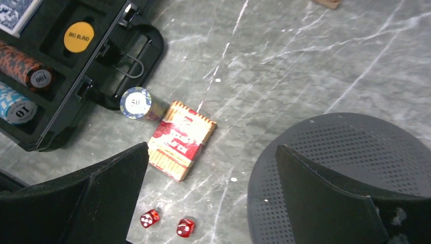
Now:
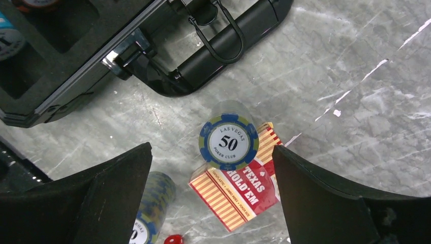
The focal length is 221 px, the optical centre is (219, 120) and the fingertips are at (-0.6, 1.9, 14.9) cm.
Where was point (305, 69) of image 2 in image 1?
[188, 66]
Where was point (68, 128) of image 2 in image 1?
[66, 160]
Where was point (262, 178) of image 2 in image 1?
[183, 132]
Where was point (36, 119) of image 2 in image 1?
[41, 140]
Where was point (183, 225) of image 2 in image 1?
[153, 200]
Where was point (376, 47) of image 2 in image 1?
[220, 39]
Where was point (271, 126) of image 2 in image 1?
[181, 103]
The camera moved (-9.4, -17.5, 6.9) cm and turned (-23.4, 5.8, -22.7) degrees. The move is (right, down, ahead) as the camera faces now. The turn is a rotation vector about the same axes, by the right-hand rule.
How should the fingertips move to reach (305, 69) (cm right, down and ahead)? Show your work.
Same point in image 1: (188, 66)
Lens distortion: small
With the camera's turn undone = (188, 66) rotated by (23.4, -5.8, 22.7) degrees = (205, -63)
Shift in y = -63 - 69 = -132 px
Pixels from centre = -63 - 120 = -183 px
Depth = (focal length * move down - pixels from centre * move ahead) / shift = (221 * (-17.5) - (-183) * 6.9) / (-132) = (-3867.5 - (-1262.7)) / (-132) = -2604.8 / (-132) = 19.7 cm
Right of the camera = (x - centre x) * depth / focal length = (305 - 219) * 19.7 / 221 = 7.7 cm
Down from the camera = (y - centre y) * depth / focal length = (69 - 120) * 19.7 / 221 = -4.5 cm
Offset = (right, down, depth) - fingertips = (7.7, -4.5, 19.7) - (-0.6, 1.9, 14.9) = (8.3, -6.4, 4.8) cm
Is that point where the fingertips would close? no
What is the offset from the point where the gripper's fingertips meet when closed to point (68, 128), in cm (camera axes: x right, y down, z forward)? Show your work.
Same point in image 1: (66, 160)
Lens distortion: small
With the camera's turn undone = (66, 160) rotated by (23.4, -5.8, 22.7) degrees = (33, -8)
Shift in y = -8 - 128 = -136 px
Pixels from centre = -8 - 120 = -128 px
Depth = (focal length * move down - pixels from centre * move ahead) / shift = (221 * (-17.5) - (-128) * 6.9) / (-136) = (-3867.5 - (-883.2)) / (-136) = -2984.3 / (-136) = 21.9 cm
Right of the camera: about -15.1 cm
Down from the camera: about 0.8 cm
Offset = (right, down, depth) - fingertips = (-15.1, 0.8, 21.9) - (-0.6, 1.9, 14.9) = (-14.5, -1.1, 7.0) cm
Is that point where the fingertips would close? no
